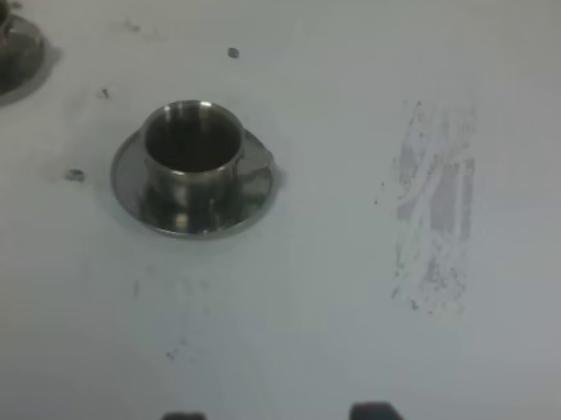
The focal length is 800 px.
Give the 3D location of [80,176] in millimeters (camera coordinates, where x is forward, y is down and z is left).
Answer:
(473, -20, 118)

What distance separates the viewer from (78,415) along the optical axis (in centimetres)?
37.3

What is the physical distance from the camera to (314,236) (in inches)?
17.99

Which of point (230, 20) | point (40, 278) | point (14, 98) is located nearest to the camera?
point (40, 278)

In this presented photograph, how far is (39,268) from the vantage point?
0.43 meters

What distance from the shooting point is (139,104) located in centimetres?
51.8

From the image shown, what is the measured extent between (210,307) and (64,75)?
208mm

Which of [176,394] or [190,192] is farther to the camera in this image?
[190,192]

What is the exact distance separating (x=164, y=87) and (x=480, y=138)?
205 millimetres

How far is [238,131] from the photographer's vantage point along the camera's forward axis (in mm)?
453

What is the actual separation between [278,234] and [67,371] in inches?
5.51

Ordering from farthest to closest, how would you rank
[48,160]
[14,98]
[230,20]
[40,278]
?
[230,20] → [14,98] → [48,160] → [40,278]

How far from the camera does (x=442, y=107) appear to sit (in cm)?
53.7

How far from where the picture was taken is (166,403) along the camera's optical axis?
38.1cm

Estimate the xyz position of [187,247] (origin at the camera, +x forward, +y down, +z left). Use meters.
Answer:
(0.445, 0.021, 0.052)

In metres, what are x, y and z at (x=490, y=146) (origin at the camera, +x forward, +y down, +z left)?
(0.515, -0.040, -0.131)

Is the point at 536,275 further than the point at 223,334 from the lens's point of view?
Yes

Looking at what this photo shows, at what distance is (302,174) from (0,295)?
0.19 m

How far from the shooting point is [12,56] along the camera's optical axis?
514 millimetres

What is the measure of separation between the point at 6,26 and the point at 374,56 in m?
0.24

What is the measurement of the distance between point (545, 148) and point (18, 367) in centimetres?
34.1

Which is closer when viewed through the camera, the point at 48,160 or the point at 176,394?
the point at 176,394

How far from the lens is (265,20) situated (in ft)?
1.92
